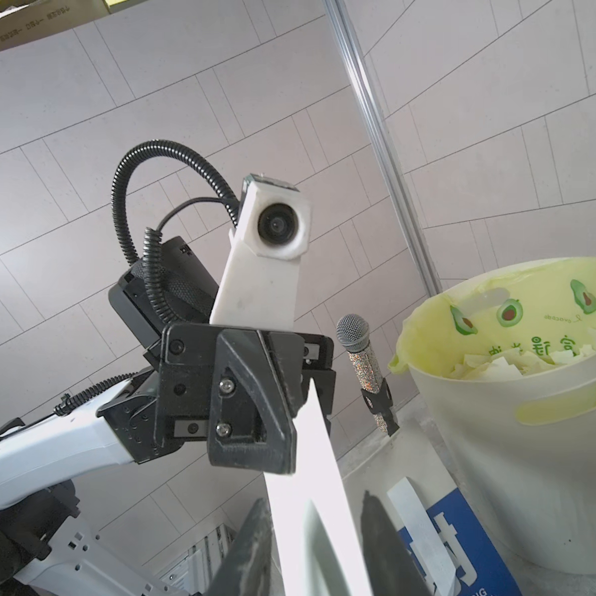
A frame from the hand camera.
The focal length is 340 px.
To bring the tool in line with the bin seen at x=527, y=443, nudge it right.
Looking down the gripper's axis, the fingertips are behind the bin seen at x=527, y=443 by 19.3 centimeters.
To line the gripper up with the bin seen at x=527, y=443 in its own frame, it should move 21.3 centimeters right and 17.0 centimeters down.
